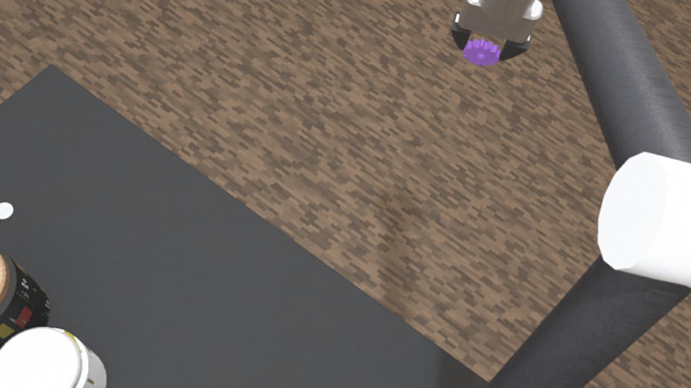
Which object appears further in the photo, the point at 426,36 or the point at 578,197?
the point at 426,36

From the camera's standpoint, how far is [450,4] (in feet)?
7.240

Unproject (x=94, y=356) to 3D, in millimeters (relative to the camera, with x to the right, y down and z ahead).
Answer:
(-250, 162, 609)

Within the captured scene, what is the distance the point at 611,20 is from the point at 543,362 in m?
0.213

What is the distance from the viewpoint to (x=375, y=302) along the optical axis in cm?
72.7

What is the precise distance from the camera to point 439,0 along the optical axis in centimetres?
220.6

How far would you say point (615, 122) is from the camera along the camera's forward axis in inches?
12.94

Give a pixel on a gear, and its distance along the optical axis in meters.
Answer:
(481, 52), 0.770 meters

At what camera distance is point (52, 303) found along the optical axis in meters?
0.666

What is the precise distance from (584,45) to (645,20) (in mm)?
2271

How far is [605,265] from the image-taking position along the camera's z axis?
31.4 centimetres

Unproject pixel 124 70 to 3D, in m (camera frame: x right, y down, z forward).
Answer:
(-0.675, -0.378, 1.871)

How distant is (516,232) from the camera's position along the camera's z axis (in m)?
1.865

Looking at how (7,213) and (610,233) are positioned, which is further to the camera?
(7,213)

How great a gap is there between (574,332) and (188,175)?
53.5cm

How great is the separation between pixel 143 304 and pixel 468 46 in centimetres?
49.8

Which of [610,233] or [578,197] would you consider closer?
[610,233]

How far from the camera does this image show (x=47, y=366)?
532 mm
